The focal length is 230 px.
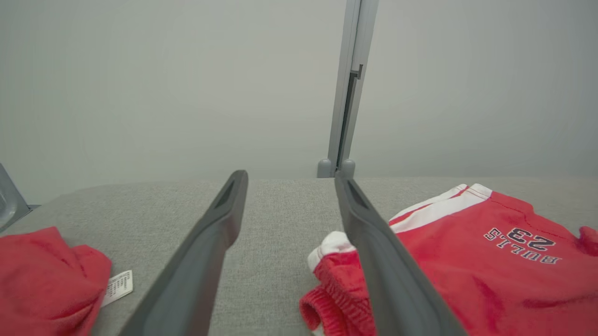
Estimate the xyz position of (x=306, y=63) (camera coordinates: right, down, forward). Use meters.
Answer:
(0.021, -0.228, 0.532)

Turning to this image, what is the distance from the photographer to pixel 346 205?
0.09 meters

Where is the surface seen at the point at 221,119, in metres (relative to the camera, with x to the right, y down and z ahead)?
(-0.194, -0.107, 0.583)

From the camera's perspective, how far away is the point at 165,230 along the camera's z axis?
250 millimetres

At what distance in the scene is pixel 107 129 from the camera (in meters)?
0.57

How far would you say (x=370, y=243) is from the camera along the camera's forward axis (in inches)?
2.78

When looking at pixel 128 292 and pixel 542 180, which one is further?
pixel 542 180

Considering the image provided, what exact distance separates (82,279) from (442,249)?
0.28 meters

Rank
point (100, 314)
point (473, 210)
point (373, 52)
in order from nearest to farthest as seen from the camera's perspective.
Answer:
point (100, 314) → point (473, 210) → point (373, 52)

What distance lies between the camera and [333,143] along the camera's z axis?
2.104ft

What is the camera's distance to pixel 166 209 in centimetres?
28.6

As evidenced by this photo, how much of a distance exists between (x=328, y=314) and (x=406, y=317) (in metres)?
0.11

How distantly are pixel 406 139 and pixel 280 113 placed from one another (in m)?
0.36

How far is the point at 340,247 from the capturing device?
0.16 meters

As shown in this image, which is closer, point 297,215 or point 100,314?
point 100,314

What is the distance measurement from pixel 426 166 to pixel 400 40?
381 millimetres

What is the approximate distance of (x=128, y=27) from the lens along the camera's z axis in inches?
18.42

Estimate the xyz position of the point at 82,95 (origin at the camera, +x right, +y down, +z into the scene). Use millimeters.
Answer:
(-518, -160, 527)

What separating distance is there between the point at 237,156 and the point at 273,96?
0.648 ft

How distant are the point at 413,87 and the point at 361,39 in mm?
183

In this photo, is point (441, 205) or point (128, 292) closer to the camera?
point (128, 292)

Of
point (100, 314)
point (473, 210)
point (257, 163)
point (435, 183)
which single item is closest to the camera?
point (100, 314)

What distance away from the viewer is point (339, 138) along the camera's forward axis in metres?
0.64
